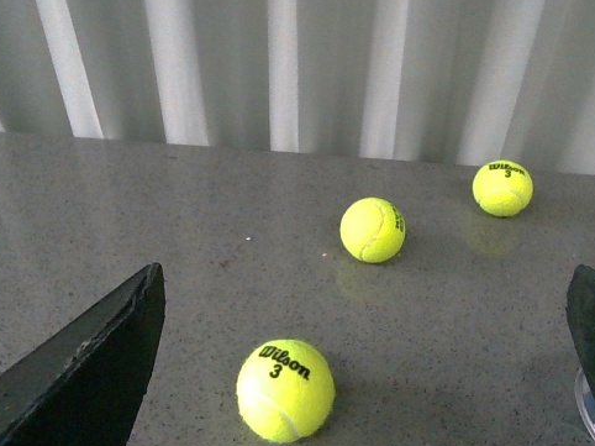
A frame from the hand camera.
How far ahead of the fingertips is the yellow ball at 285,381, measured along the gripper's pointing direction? The yellow ball at 285,381: 136 millimeters.
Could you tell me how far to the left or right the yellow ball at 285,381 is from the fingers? Best guess: 29 millimeters to the left.
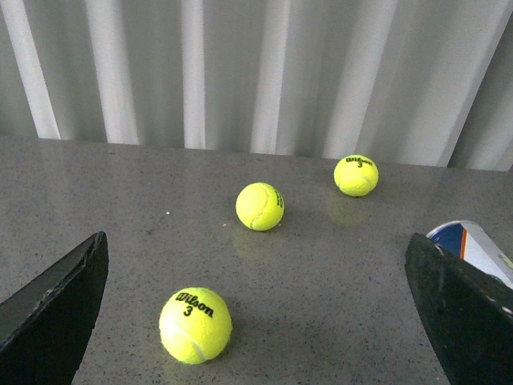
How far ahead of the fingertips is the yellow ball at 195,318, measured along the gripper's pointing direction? The yellow ball at 195,318: 136 millimeters.
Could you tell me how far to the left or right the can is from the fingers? Best guess: 230 millimeters to the right.
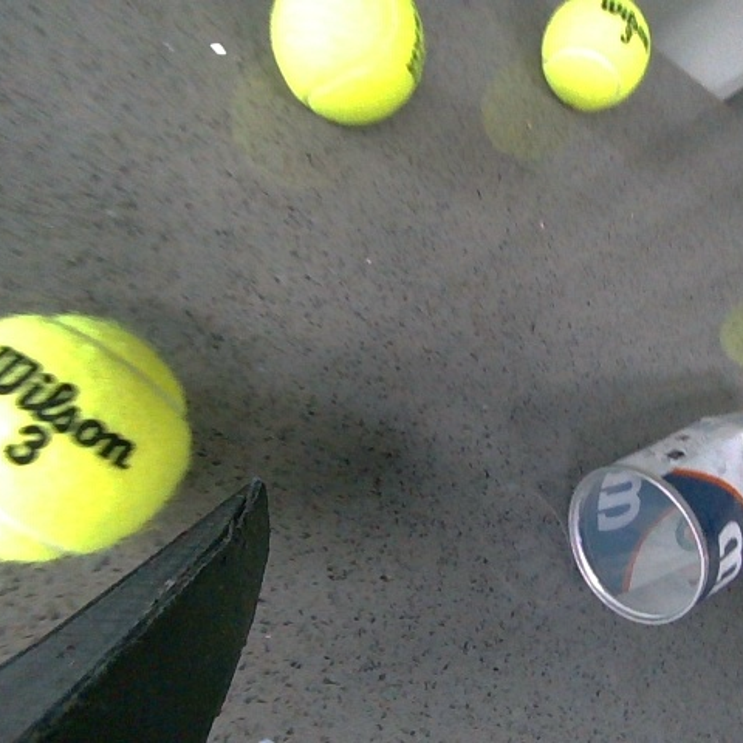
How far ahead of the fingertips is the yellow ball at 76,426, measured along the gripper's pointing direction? The yellow ball at 76,426: 48 millimeters.
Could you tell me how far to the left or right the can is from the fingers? Best guess: 102 millimeters to the right.
